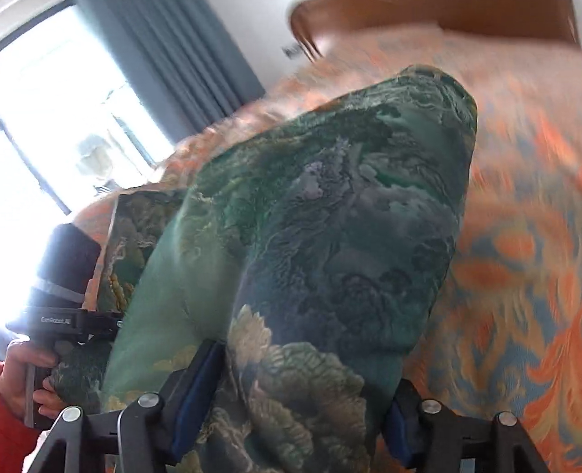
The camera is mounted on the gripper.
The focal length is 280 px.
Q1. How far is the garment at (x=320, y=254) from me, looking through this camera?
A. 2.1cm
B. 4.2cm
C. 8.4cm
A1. C

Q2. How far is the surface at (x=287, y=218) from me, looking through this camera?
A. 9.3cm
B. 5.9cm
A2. A

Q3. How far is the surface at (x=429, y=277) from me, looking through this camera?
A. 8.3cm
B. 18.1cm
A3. A

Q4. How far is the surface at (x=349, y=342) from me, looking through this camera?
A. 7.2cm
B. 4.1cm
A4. A

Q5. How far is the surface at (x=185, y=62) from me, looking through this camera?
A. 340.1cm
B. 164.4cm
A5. B

